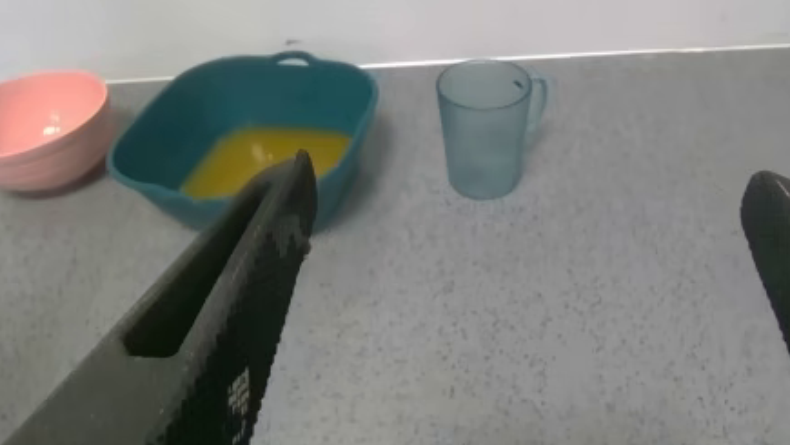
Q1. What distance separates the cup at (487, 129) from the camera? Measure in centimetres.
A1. 50.6 centimetres

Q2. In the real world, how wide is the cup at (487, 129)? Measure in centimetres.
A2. 8.0 centimetres

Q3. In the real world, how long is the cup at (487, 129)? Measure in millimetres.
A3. 129 millimetres

